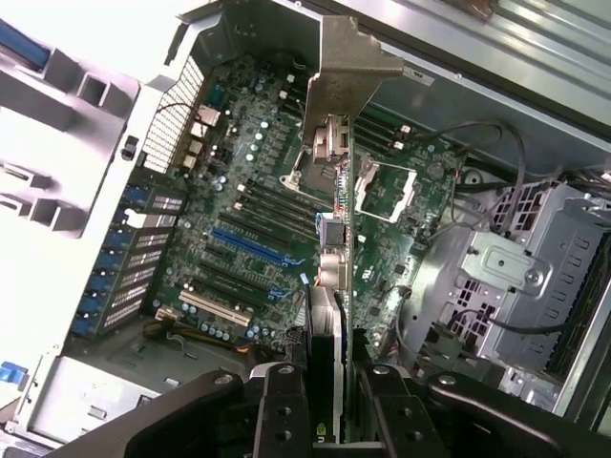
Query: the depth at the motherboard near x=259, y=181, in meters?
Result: roughly 0.439 m
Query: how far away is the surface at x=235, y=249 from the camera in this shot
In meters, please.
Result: roughly 0.442 m
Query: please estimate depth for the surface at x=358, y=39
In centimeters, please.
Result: roughly 11.1 cm
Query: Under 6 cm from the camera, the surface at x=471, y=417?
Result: no
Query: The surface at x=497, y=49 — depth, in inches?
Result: roughly 18.8 in
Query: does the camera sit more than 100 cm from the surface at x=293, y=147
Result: no
